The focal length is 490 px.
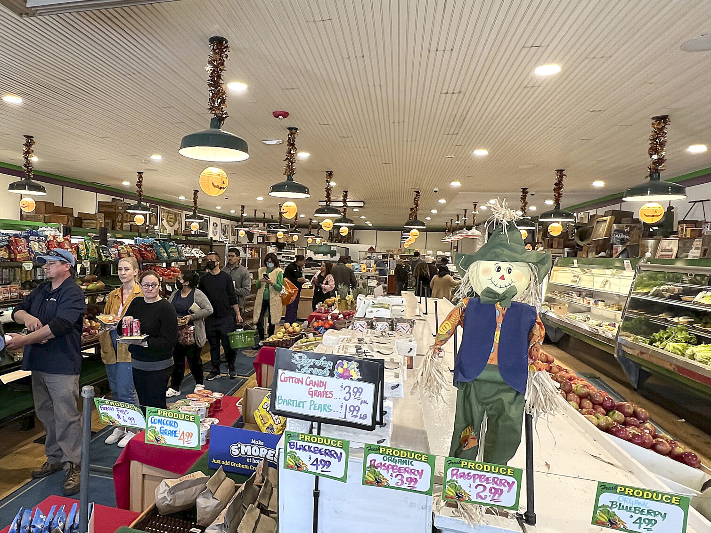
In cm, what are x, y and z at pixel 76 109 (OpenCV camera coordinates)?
(-428, -241, 690)

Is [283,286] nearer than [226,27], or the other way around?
[226,27]

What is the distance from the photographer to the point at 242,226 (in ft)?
56.0

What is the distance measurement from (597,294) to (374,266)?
5.37m

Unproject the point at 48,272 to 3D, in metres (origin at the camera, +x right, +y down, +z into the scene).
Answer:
(-2.49, 0.05, 3.60)

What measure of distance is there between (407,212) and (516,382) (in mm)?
21041

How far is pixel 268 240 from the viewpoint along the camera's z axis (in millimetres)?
19678

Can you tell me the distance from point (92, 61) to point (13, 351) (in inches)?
129

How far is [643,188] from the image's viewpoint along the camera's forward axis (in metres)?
7.44

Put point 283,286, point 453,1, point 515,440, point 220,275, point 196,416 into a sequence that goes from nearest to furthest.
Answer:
point 196,416 < point 515,440 < point 453,1 < point 220,275 < point 283,286

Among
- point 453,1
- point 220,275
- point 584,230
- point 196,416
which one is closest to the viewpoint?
point 196,416

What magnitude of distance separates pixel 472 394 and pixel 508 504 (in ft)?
1.39

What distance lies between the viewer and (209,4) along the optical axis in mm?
4021

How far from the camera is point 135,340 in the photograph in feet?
12.7

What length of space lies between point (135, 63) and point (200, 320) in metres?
3.12

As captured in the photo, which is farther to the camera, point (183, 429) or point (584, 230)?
point (584, 230)

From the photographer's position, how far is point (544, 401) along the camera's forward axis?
2024 millimetres

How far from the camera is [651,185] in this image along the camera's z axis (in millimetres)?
7426

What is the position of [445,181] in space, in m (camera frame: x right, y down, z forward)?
(2.25, -2.29, 14.09)

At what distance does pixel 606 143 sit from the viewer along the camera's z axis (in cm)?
937

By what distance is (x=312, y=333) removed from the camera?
19.5 ft

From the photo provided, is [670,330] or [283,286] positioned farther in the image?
[283,286]

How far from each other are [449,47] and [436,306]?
10.7 feet
